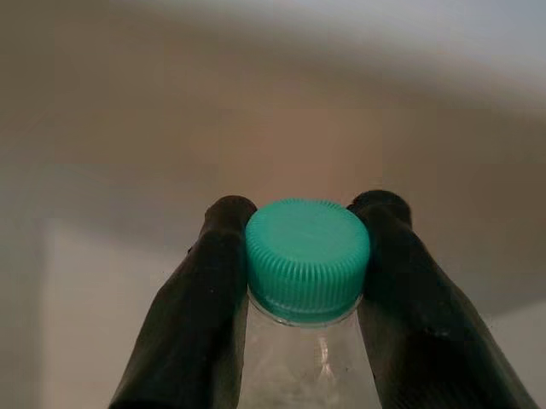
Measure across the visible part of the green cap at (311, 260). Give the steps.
Actual size ≈ 2.6 cm
Opposite edges: (248, 260), (367, 260)
Size in the image = 367 - 248 = 119 px
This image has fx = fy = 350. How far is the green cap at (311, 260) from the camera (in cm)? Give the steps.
Depth = focal length × actual size / size in the image = 350 × 2.6 / 119 = 7.6 cm
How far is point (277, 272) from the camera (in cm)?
7.2
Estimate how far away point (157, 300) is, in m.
0.063
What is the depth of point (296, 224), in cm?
8.1
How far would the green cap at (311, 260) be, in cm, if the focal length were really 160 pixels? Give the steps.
Depth = focal length × actual size / size in the image = 160 × 2.6 / 119 = 3.5 cm
